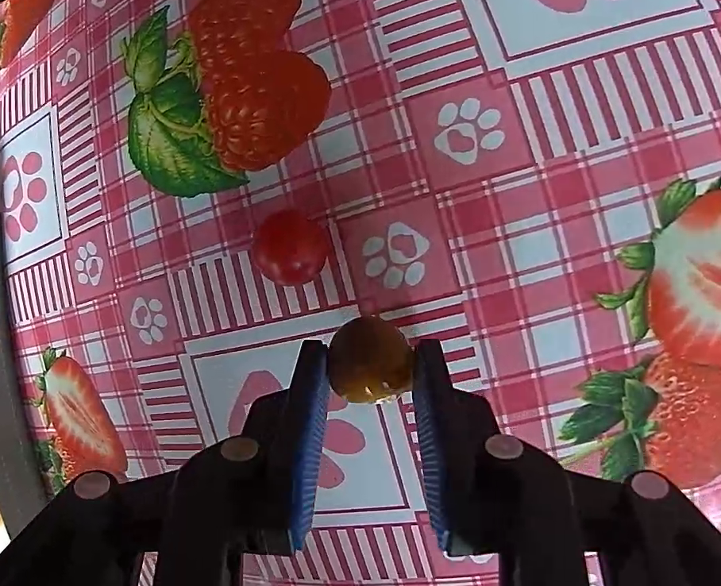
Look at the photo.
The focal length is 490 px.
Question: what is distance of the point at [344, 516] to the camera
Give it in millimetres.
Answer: Roughly 153 mm from the viewpoint.

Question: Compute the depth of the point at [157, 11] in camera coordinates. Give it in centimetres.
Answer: Roughly 15.8 cm.

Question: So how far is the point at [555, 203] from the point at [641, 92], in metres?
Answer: I'd say 0.041 m.

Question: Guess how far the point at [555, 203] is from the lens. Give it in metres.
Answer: Somewhere near 0.121 m.

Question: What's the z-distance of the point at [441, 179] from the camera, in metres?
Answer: Maybe 0.130 m.

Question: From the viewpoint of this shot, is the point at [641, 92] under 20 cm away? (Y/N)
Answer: Y

